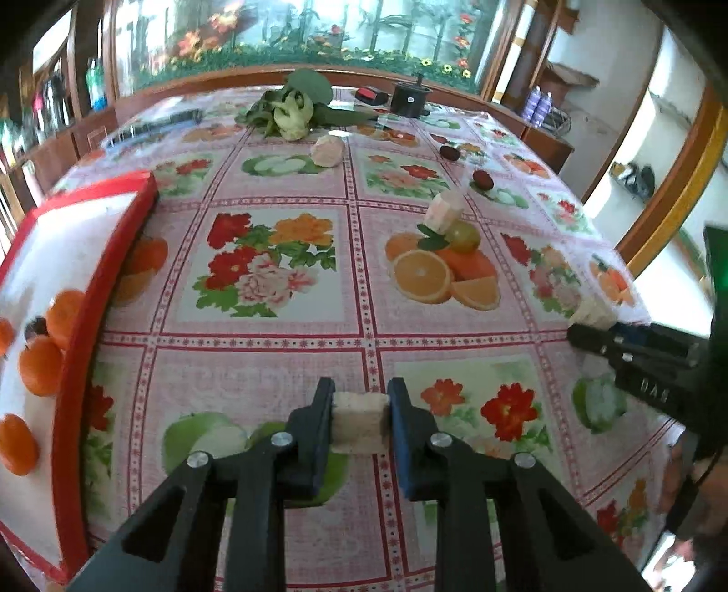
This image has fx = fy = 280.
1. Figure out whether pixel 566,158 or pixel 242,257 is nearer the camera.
pixel 242,257
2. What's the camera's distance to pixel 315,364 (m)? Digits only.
0.136
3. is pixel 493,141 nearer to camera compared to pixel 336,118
No
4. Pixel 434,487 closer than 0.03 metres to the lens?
No
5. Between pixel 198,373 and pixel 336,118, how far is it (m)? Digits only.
0.360
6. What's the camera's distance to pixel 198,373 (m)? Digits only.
0.121
